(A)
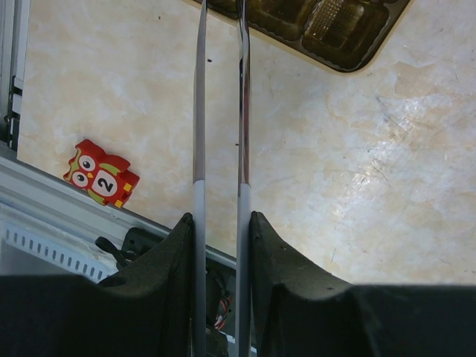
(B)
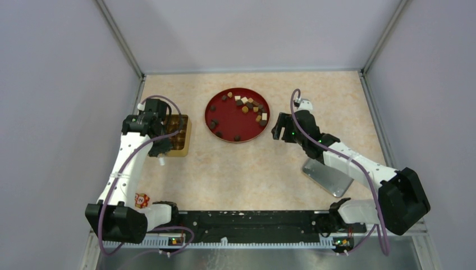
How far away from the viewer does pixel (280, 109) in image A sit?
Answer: Approximately 28.7 centimeters.
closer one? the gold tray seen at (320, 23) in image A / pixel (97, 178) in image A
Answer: The gold tray seen at (320, 23) in image A.
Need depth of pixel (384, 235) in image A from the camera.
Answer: Approximately 33.2 centimeters.
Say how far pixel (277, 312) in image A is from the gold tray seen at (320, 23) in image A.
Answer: Approximately 23.4 centimeters.
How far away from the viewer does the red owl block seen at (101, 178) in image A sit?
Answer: Approximately 32.4 centimeters.
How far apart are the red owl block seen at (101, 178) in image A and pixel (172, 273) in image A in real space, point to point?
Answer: Approximately 27.6 centimeters.
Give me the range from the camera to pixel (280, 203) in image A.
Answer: Approximately 33.1 centimeters.
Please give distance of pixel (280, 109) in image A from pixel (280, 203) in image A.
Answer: Approximately 9.7 centimeters.
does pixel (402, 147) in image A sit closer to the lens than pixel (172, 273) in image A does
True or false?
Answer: False.
